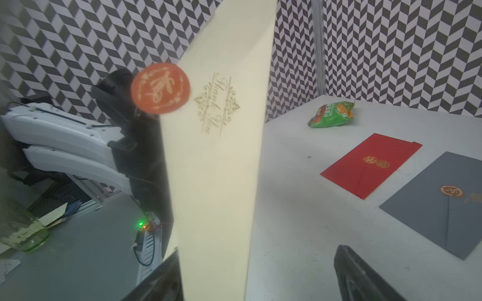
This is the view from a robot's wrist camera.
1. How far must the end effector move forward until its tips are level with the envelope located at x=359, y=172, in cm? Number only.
26.4
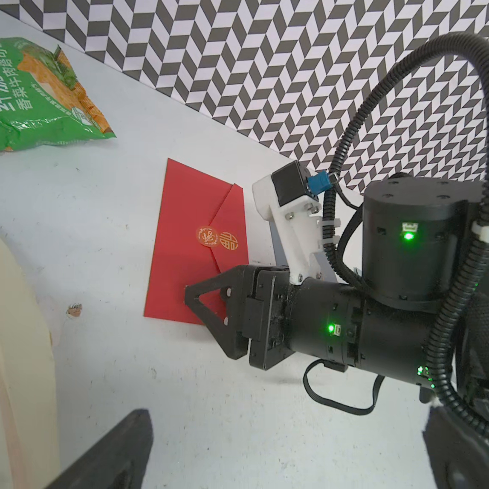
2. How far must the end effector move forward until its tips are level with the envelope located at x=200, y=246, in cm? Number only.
24.8
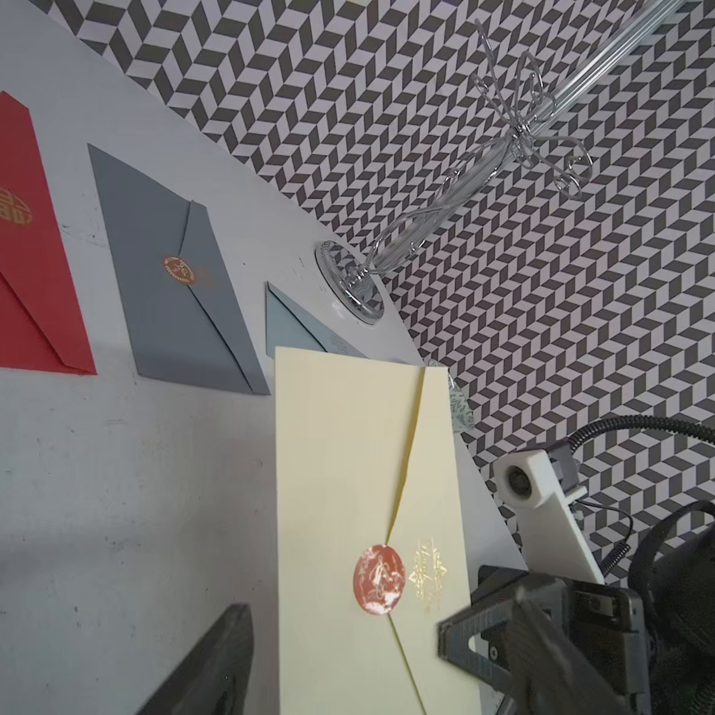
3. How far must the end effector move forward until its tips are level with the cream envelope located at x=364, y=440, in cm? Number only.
11.4
